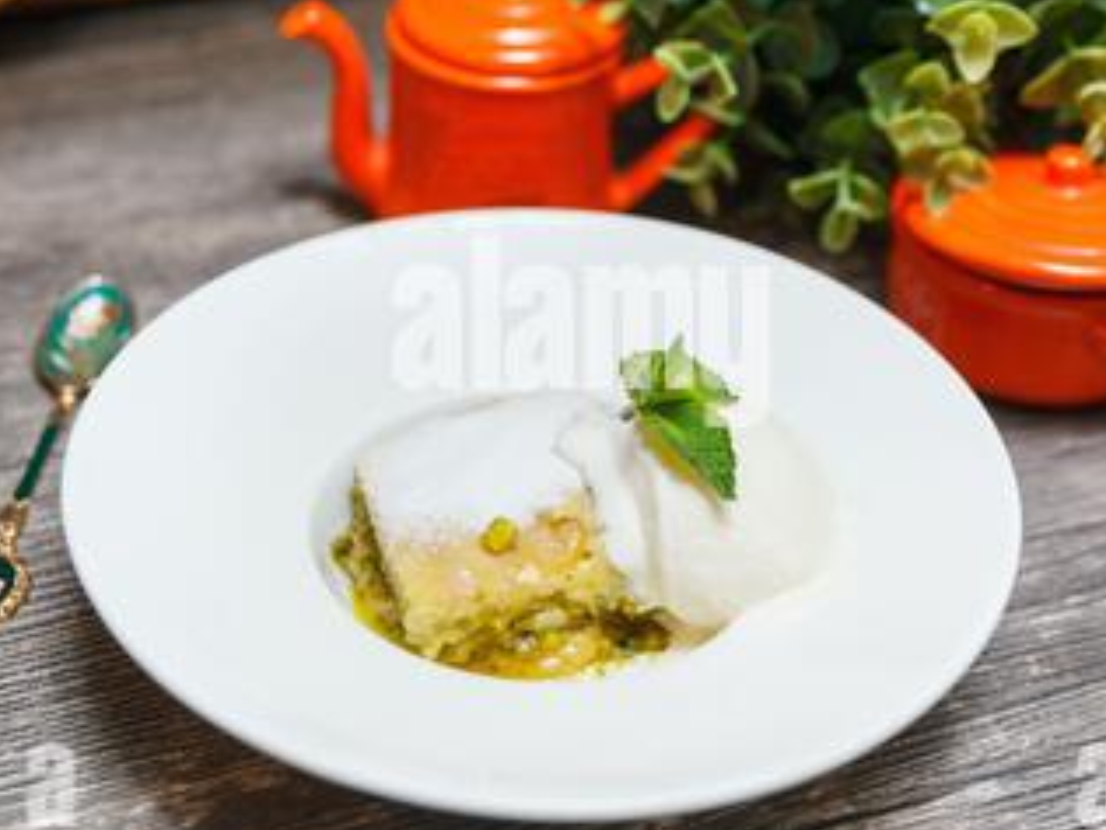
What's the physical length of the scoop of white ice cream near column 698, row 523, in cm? 7.5 cm
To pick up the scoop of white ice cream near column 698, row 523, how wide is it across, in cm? 5.3 cm
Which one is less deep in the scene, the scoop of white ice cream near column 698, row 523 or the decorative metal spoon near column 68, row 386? The scoop of white ice cream
